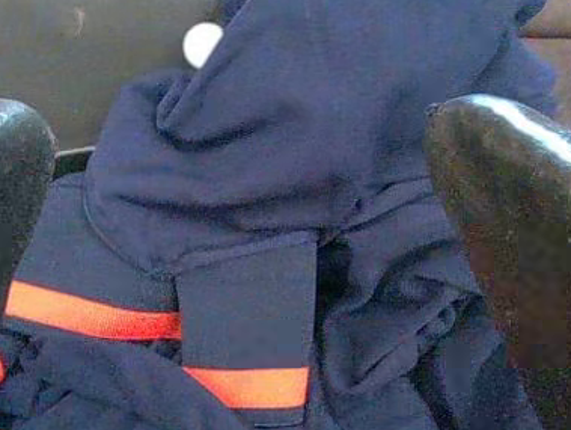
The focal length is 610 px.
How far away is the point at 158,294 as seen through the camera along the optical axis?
22.5 cm

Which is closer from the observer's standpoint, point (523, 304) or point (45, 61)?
point (523, 304)

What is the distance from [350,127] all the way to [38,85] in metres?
0.160

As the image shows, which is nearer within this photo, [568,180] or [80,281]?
[568,180]

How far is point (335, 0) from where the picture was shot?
0.635 feet

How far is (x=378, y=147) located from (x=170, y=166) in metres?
0.074

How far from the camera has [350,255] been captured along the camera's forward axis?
0.212 meters

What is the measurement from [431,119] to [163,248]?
0.139 metres

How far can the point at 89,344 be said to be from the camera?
0.717 feet

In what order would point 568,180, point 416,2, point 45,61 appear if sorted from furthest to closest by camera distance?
point 45,61 > point 416,2 > point 568,180

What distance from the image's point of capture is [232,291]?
21.6cm

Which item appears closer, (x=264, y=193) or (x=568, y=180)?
(x=568, y=180)

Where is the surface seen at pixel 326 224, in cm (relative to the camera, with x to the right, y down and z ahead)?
(1.4, 0.3, 21.1)

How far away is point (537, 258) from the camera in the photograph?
0.079 meters

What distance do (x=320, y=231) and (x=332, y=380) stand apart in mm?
50

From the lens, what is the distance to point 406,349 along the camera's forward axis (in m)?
0.199

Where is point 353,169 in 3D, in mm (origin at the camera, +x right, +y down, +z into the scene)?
(22, -15, 203)

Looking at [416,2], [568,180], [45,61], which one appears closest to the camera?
[568,180]

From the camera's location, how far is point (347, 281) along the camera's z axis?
0.213m

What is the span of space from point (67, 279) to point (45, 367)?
3.3 cm

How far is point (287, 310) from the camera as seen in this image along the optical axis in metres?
0.212

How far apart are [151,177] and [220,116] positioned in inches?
1.43

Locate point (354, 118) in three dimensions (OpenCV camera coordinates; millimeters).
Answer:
(22, -31, 197)
